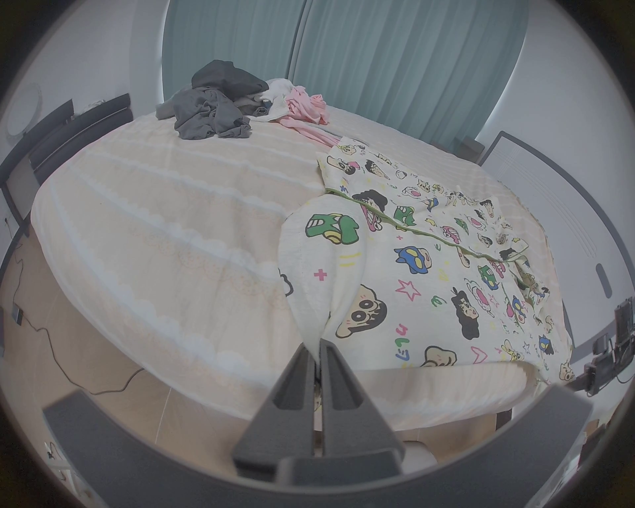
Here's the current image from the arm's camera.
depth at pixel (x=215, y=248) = 139 mm
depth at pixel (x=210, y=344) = 101 mm
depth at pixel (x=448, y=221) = 269 mm
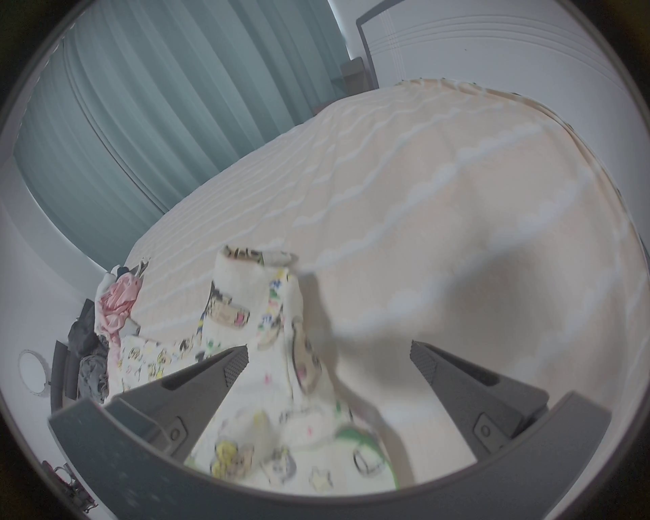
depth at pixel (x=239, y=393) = 126 mm
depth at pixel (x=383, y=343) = 122 mm
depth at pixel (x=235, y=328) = 154 mm
